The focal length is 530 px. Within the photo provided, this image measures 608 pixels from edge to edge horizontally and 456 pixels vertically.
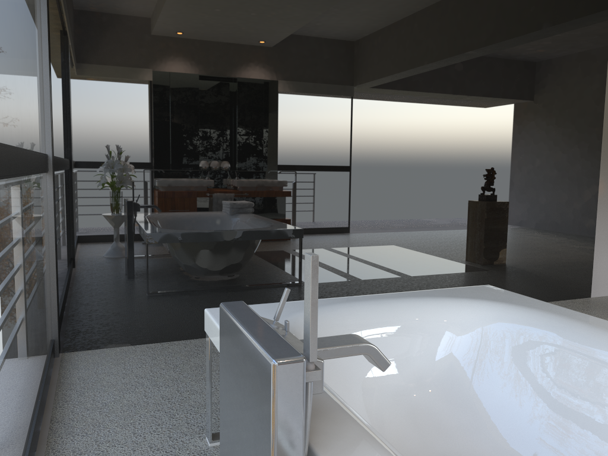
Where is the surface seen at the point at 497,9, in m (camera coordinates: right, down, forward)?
(1.37, -1.51, 3.73)

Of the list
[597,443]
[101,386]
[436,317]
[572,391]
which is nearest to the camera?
[597,443]

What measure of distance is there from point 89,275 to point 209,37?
1.50m

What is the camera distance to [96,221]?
2.89m

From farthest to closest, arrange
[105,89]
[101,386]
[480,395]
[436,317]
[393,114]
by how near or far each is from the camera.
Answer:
[393,114] > [105,89] > [101,386] > [436,317] > [480,395]

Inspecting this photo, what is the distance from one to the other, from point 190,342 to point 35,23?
8.50ft

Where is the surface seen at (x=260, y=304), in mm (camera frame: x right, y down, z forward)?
(-168, 316, 2026)

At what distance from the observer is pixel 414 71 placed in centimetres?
353

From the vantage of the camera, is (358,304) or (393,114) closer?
(358,304)

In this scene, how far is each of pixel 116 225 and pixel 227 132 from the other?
0.83 meters

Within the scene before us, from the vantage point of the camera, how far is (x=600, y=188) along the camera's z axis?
4.28m

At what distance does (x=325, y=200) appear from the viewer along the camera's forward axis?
133 inches

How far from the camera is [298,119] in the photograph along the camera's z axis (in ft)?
10.7

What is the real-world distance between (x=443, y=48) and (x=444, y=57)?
55mm

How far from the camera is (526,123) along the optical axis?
12.9 ft

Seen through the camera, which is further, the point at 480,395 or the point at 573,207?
the point at 573,207

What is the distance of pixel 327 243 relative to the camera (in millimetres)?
3420

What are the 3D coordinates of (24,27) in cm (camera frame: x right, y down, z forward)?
(-184, -129, 347)

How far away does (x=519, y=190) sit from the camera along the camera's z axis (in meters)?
3.97

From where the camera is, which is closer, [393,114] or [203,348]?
[203,348]

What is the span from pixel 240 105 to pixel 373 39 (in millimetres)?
1001

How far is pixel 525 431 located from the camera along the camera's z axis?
1811 millimetres

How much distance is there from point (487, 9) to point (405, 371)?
110 inches
